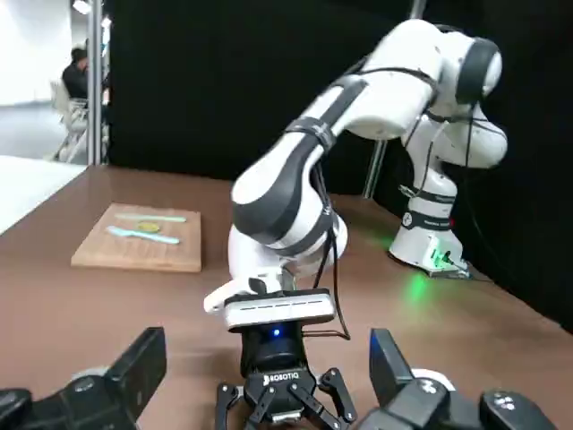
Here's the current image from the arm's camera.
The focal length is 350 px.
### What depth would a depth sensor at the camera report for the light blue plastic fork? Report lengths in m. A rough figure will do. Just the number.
0.77

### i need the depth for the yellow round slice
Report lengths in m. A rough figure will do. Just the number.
0.82

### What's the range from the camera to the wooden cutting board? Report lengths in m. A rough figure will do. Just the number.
0.69

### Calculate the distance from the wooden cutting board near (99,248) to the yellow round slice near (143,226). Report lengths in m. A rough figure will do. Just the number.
0.14

